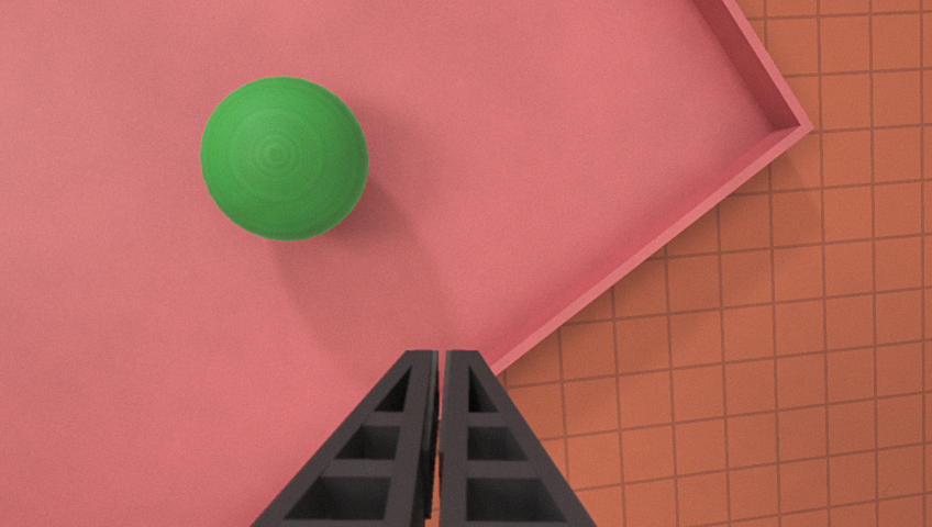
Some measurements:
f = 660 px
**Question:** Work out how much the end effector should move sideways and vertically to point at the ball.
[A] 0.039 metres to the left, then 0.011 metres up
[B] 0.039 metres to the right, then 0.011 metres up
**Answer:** A

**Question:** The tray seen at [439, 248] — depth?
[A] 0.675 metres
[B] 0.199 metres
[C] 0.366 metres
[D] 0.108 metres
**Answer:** B

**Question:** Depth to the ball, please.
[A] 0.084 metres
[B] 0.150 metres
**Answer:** B

